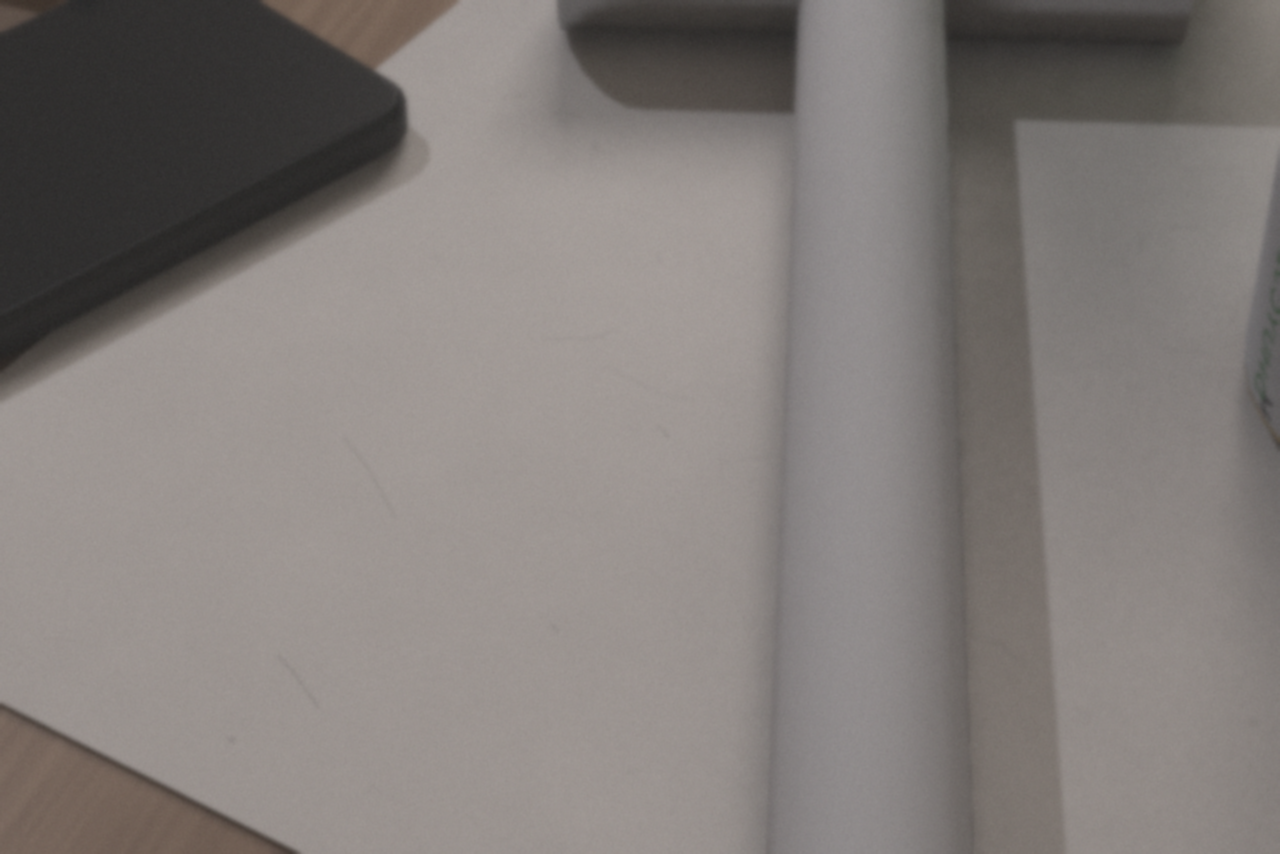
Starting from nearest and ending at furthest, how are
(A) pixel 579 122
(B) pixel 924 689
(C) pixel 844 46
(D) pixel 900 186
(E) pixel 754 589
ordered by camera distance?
(B) pixel 924 689 → (E) pixel 754 589 → (D) pixel 900 186 → (C) pixel 844 46 → (A) pixel 579 122

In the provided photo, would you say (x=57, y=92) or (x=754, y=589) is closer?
(x=754, y=589)

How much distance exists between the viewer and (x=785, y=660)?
33.2 centimetres

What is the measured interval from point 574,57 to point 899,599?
0.171 m

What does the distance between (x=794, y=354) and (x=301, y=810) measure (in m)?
0.097

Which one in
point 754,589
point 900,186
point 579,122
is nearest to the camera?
point 754,589

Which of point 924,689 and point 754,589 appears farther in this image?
point 754,589

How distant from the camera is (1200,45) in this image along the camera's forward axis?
0.472m

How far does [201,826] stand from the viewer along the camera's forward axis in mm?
339

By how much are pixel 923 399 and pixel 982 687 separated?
0.040m

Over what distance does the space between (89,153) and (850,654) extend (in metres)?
0.177

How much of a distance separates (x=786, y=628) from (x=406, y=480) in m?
0.075

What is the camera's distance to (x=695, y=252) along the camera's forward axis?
0.428m

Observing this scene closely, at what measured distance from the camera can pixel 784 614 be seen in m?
0.339

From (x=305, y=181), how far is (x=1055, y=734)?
163mm

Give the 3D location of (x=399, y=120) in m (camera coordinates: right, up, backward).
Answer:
(-0.041, 0.052, -0.447)

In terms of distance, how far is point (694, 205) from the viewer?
17.24 inches

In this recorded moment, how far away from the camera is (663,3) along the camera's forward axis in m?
0.463

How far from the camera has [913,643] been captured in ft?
1.073

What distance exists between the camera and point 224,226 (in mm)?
428

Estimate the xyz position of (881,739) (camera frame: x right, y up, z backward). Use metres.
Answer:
(0.029, -0.037, -0.314)

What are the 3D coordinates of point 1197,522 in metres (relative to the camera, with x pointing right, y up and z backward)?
(0.080, -0.014, -0.379)

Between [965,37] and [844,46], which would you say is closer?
[844,46]
